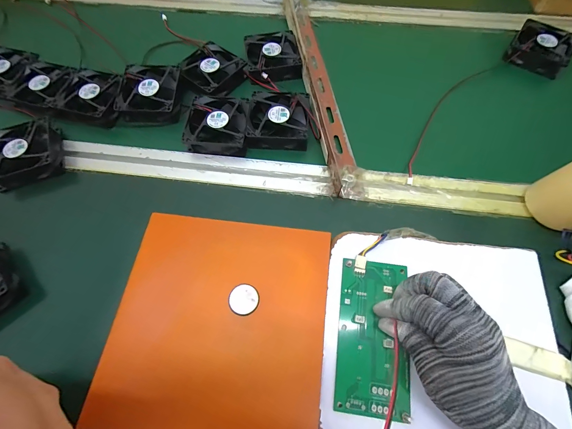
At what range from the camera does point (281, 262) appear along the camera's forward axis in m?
0.291

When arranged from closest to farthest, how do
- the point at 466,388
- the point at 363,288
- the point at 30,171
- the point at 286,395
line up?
the point at 466,388 → the point at 286,395 → the point at 363,288 → the point at 30,171

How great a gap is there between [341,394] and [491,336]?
0.426 feet

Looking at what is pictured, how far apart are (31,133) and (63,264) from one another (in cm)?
17.7

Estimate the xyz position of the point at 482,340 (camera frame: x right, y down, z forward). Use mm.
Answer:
(134, 87, 191)

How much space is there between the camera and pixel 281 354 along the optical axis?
26.0 centimetres

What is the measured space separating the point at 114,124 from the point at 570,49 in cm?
69.1

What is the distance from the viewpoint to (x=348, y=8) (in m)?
0.490

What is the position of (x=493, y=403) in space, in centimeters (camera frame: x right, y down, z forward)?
(14.0, 12.7, 18.8)

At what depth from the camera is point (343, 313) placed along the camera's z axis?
0.893 ft

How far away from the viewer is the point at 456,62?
491 mm

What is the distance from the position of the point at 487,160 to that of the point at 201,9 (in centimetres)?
57.7

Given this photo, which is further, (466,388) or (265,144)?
(265,144)

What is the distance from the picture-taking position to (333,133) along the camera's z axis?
0.380 metres

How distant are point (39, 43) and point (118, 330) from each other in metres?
0.588

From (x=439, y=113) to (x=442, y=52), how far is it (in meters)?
0.103

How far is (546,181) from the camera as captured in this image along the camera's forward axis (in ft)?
1.006

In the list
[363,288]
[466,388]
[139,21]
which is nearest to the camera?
[466,388]

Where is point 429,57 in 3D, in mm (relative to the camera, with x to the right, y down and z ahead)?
(256, -279, 497)

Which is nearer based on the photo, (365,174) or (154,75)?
(365,174)

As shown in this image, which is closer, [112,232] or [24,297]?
[24,297]

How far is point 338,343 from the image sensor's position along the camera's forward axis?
0.262 meters

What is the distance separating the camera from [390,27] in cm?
48.1
